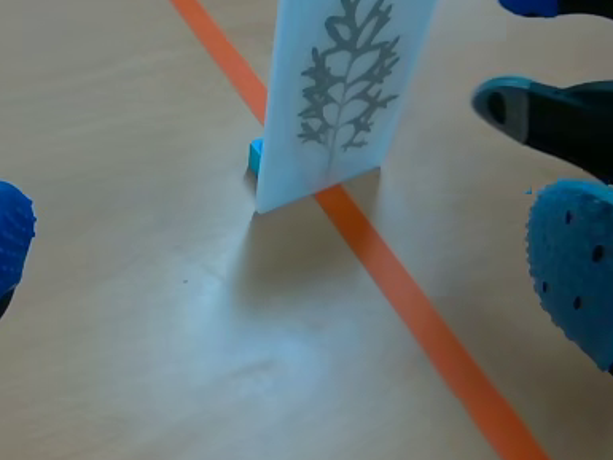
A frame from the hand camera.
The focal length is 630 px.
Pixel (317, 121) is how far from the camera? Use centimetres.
31.0 cm
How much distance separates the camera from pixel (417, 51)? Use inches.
12.1 in
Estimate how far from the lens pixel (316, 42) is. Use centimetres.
26.6 cm
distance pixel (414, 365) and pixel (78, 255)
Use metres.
0.176 m
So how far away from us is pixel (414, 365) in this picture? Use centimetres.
31.0 cm
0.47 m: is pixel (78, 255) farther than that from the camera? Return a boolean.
false
